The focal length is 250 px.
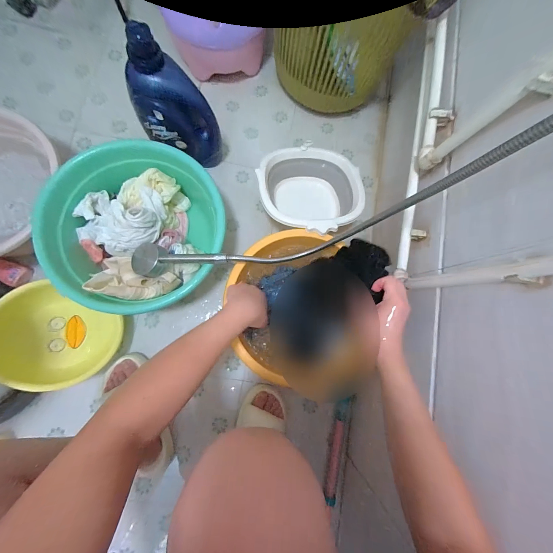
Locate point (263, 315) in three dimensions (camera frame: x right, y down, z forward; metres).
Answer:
(-0.022, 0.067, 0.426)

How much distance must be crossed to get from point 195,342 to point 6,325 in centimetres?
45.4

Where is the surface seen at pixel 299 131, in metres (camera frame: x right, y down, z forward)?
(0.071, -0.453, 0.781)

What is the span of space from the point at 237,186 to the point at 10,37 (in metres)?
0.82

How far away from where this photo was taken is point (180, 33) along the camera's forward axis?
0.67m

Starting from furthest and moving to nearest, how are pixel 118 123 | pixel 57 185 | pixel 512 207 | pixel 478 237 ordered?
1. pixel 118 123
2. pixel 57 185
3. pixel 478 237
4. pixel 512 207

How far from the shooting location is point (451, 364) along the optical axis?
0.37 m

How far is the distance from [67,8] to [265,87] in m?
0.66

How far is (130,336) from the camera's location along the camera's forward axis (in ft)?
2.15

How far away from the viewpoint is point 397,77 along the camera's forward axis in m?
0.78

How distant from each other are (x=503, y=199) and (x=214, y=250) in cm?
50.5

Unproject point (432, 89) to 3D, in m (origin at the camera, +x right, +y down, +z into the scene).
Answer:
(0.315, -0.376, 0.502)

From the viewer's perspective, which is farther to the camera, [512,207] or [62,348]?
[62,348]

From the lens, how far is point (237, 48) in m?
0.71

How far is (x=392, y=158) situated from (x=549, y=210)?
55.3 cm

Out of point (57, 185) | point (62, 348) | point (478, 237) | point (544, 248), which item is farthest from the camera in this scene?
point (62, 348)

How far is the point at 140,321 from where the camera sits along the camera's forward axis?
0.65 m

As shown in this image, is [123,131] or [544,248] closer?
[544,248]

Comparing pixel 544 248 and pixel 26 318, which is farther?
pixel 26 318

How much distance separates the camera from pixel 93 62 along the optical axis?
718 mm

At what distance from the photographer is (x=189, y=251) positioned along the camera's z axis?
2.053ft

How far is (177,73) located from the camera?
515 millimetres

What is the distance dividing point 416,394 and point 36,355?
0.73 metres
